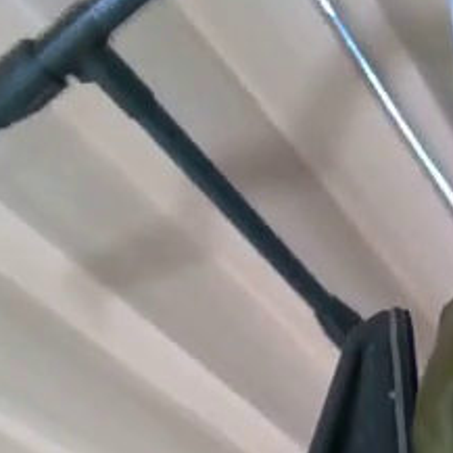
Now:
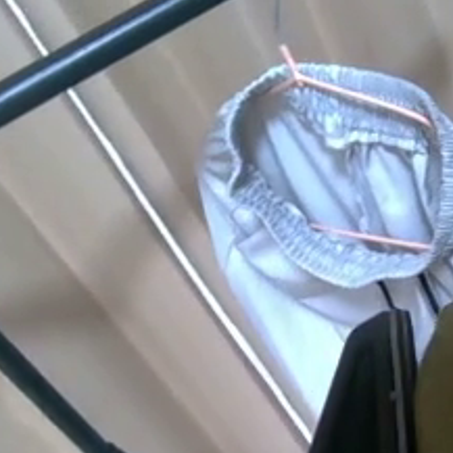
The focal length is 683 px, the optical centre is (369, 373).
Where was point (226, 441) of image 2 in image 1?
[427, 308]
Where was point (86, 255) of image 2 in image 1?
[293, 112]
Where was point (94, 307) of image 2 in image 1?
[301, 167]
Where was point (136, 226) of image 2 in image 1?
[344, 76]
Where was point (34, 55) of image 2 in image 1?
out of view
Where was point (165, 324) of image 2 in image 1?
[370, 184]
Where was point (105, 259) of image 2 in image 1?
[311, 116]
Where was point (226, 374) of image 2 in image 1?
[430, 238]
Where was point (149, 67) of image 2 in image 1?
out of view
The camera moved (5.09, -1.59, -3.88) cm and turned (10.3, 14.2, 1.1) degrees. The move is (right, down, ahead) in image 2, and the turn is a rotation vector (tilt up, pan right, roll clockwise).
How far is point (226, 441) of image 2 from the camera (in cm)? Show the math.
Match in image 1: (427, 308)
Lens distortion: small
Without the rotation = (427, 308) rotated by (-10.3, -14.2, -1.1) degrees = (256, 432)
Shift in x = 256 - 226 = 30 px
Pixels from centre = 256 - 369 = -113 px
Depth = (focal length * move right - pixels from centre * move ahead) / shift = (683 * 5.09 - (-113) * (-3.88)) / 30 = (3476.47 - 438.44) / 30 = 3038.03 / 30 = 101.3 cm
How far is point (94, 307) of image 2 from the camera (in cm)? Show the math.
Match in image 1: (301, 167)
Lens distortion: small
Without the rotation = (301, 167) rotated by (-10.3, -14.2, -1.1) degrees = (125, 291)
Shift in x = 125 - 94 = 31 px
Pixels from centre = 125 - 369 = -244 px
Depth = (focal length * move right - pixels from centre * move ahead) / shift = (683 * 5.09 - (-244) * (-3.88)) / 31 = (3476.47 - 946.72) / 31 = 2529.75 / 31 = 81.6 cm
